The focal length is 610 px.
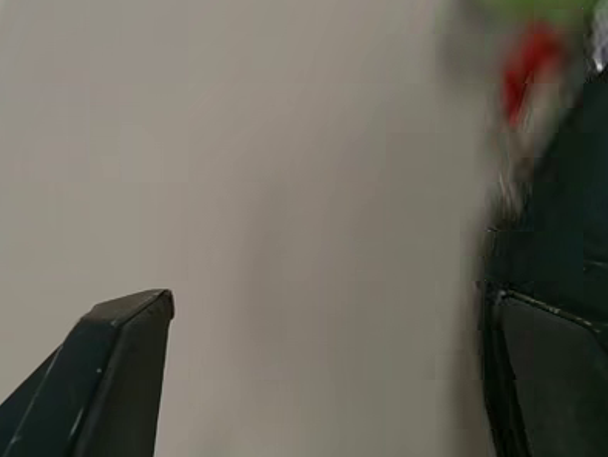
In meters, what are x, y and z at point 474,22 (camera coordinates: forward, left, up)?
(0.176, -0.048, 0.058)

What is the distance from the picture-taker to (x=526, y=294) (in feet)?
0.324

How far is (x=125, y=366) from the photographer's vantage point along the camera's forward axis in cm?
7.4

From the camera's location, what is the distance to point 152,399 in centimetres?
8.7

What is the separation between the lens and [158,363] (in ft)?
0.302

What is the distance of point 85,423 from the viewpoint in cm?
6.3

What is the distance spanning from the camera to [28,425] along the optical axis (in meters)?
0.063

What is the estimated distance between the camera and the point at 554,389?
0.281 feet

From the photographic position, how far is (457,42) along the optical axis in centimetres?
17.7

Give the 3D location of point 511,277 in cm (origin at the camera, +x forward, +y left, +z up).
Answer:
(11.1, -3.8, -0.9)

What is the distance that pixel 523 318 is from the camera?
0.318ft

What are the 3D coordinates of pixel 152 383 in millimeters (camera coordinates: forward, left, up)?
(87, 22, -23)
